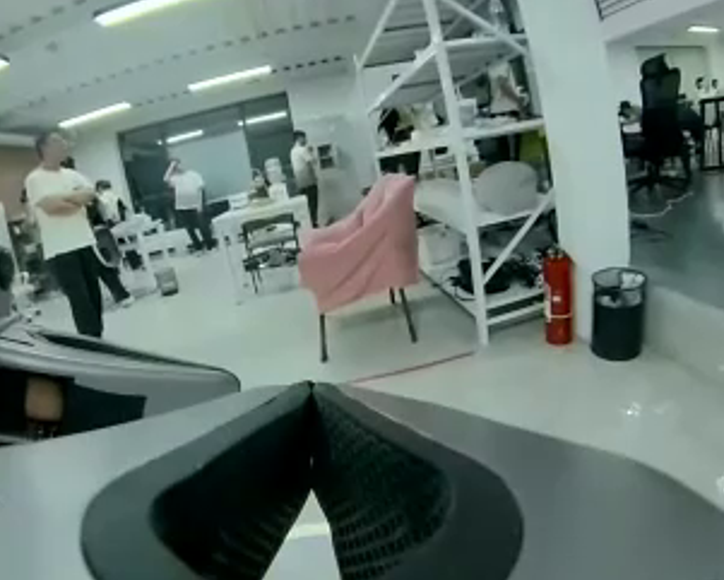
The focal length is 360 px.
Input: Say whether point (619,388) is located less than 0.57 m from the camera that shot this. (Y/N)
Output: N
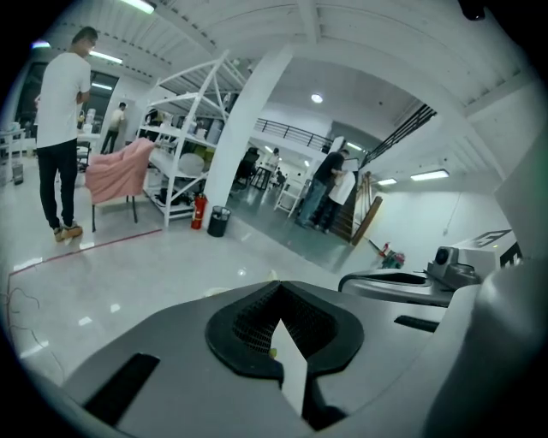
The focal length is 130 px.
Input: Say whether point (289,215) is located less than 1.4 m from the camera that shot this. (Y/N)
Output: N
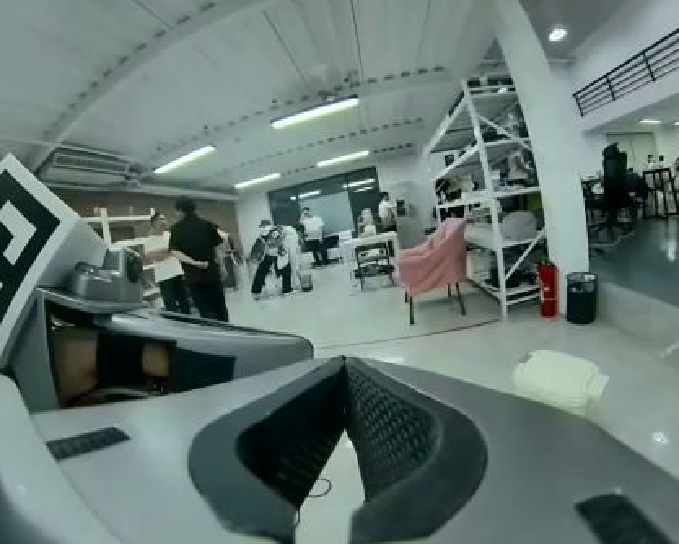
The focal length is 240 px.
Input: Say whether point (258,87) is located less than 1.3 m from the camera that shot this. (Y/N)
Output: N
